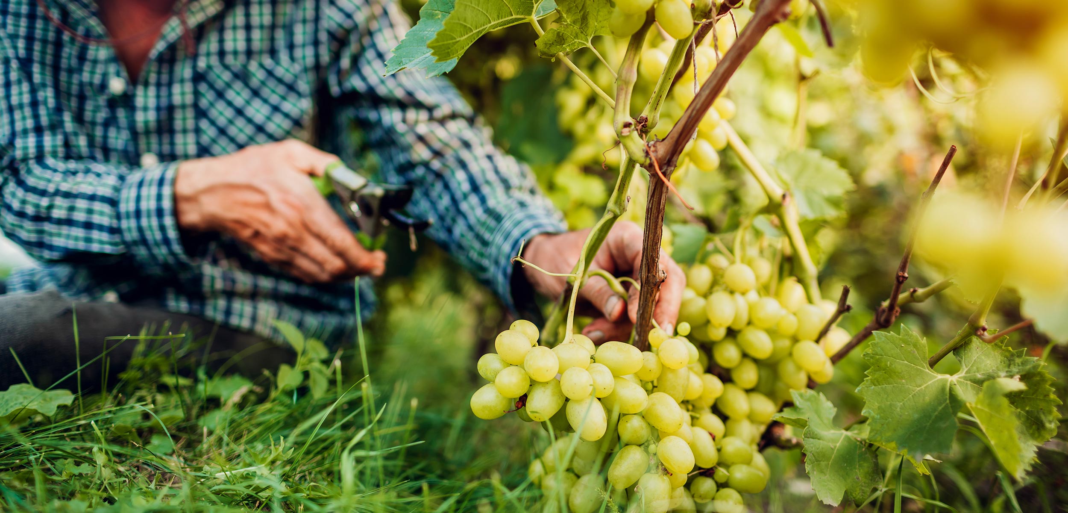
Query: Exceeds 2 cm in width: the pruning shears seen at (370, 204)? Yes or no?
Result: yes
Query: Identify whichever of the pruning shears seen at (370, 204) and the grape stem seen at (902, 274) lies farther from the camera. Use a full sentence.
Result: Of the pruning shears seen at (370, 204) and the grape stem seen at (902, 274), the one with the larger depth is the pruning shears.
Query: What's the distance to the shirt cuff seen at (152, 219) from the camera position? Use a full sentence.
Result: In this image, the depth of the shirt cuff seen at (152, 219) is roughly 59.9 cm.
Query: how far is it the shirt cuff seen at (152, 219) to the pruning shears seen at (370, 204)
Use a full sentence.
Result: Measured point to point, the shirt cuff seen at (152, 219) and the pruning shears seen at (370, 204) are 20.4 cm apart.
